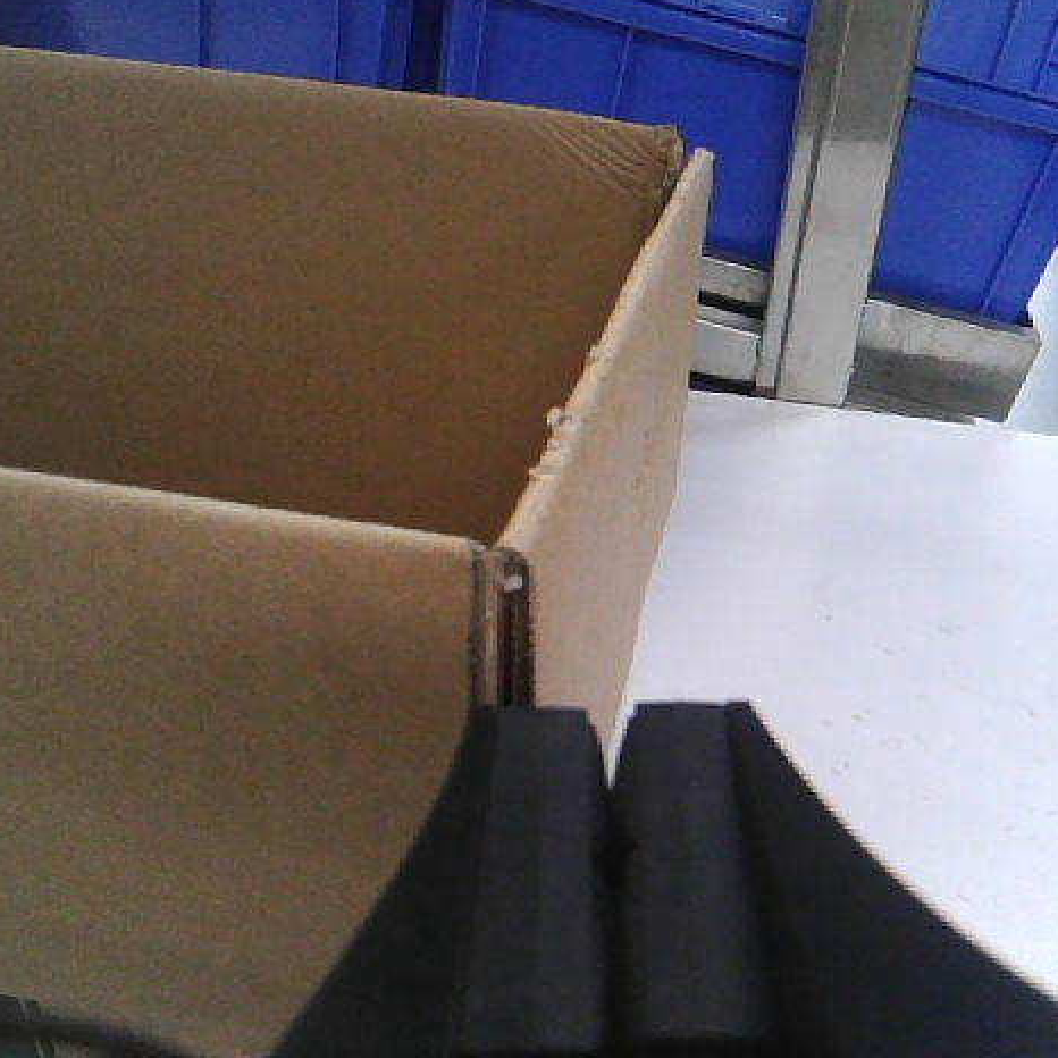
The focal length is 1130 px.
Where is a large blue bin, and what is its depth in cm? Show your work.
Location: (993, 166)
Endpoints: (979, 315), (1025, 97)
Span in pixels = √((1025 - 979)² + (315 - 97)²) = 223 px
Physical span ≈ 14.9 cm
Distance = focal length × physical span / span in pixels = 1130 × 14.9 / 223 = 75.5 cm
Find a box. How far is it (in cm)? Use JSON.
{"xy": [275, 421], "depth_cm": 47.0}
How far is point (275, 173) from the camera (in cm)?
41.5
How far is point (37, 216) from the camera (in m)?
0.437
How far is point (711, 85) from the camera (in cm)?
72.7
